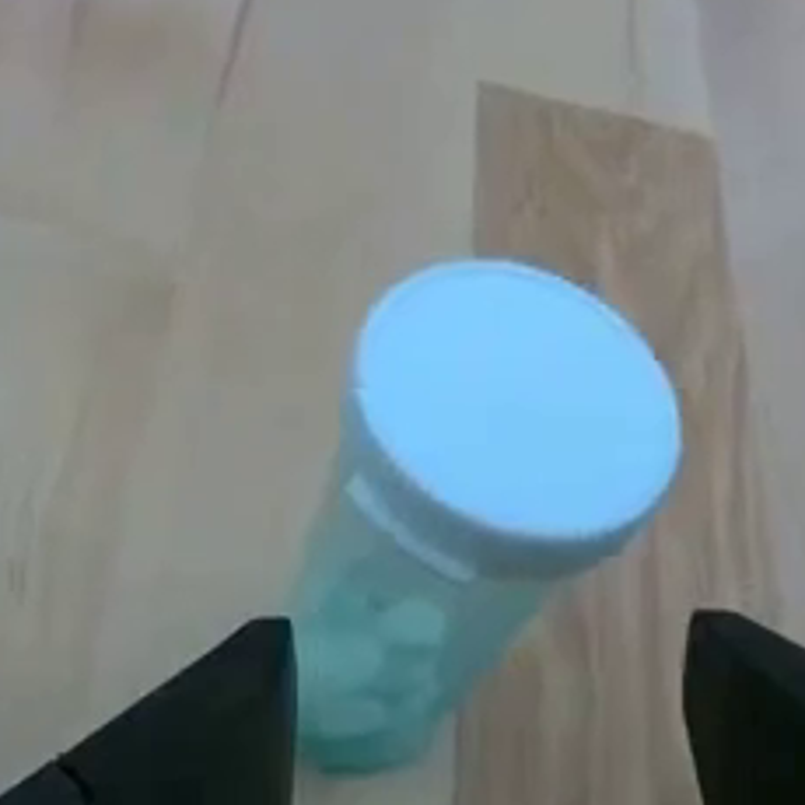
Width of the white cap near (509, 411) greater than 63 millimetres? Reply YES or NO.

NO.

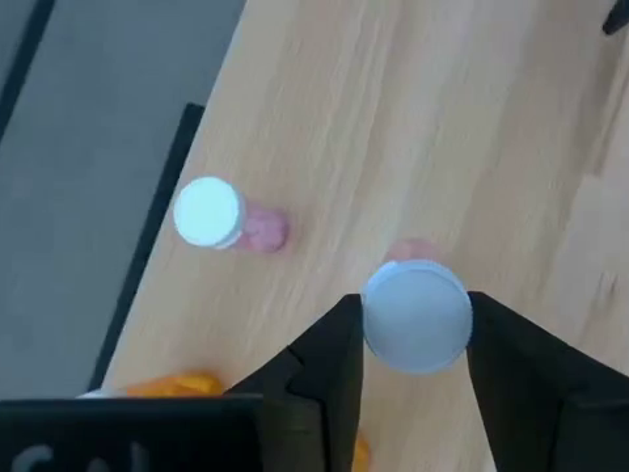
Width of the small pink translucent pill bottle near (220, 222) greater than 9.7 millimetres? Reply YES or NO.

YES.

